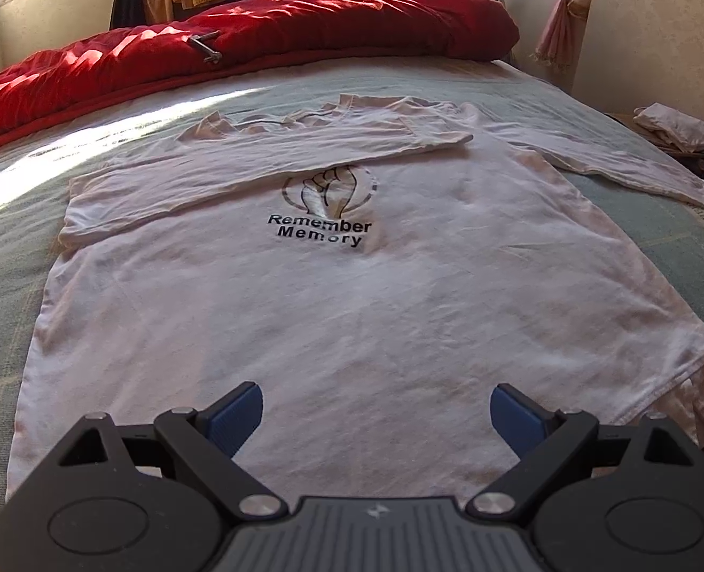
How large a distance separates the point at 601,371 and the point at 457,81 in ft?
2.069

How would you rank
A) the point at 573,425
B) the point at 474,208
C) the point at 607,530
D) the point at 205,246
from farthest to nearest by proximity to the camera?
the point at 474,208
the point at 205,246
the point at 573,425
the point at 607,530

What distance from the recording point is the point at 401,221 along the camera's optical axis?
28.5 cm

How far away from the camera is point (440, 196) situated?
1.027ft

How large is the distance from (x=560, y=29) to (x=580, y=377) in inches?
85.80

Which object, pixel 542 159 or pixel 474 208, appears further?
pixel 542 159

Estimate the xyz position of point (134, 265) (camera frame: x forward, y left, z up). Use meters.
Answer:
(0.250, 0.153, 0.015)

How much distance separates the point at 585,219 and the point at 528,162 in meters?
0.095

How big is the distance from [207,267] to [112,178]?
8.23 inches

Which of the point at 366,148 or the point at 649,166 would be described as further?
the point at 649,166

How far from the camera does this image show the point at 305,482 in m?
0.151

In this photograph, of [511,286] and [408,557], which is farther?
[511,286]

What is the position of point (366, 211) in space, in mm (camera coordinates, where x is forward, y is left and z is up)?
(291, -10, 55)

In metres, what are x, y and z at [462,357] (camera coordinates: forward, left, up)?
(0.200, -0.058, -0.037)

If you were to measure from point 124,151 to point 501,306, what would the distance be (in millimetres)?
468

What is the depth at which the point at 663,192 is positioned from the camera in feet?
1.240

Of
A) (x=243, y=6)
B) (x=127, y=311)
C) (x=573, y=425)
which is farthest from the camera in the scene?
(x=243, y=6)

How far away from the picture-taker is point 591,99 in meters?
1.526

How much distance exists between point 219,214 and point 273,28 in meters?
0.594

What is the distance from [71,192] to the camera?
0.346m

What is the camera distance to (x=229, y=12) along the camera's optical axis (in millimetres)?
799

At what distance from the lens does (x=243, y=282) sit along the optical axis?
0.783 feet

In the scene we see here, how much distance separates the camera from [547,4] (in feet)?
5.246
